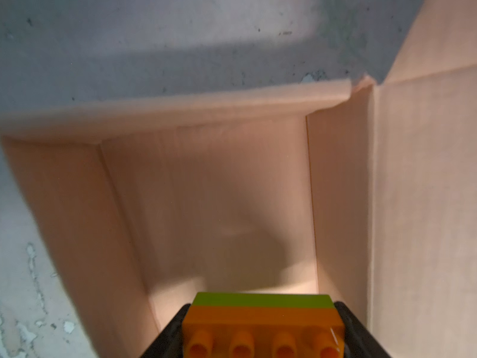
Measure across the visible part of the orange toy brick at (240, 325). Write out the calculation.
Physical span ≈ 5.9 cm
Edges: (182, 325), (344, 325)
Span in the image = 344 − 182 = 162 px
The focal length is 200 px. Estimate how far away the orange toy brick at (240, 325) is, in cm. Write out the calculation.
Distance = focal length × physical span ÷ span in the image = 200 × 5.9 ÷ 162 = 7.3 cm
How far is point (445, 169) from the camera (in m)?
0.061
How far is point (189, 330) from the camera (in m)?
0.073
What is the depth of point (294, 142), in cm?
10.8
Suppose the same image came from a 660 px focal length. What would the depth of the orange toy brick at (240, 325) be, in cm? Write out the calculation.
Distance = focal length × physical span ÷ span in the image = 660 × 5.9 ÷ 162 = 24.0 cm
